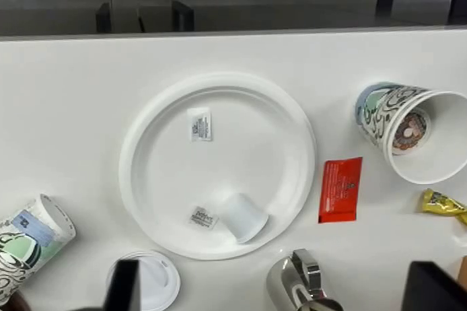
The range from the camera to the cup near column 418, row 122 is 54.1 cm.
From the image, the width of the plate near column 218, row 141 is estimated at 22.2 cm.
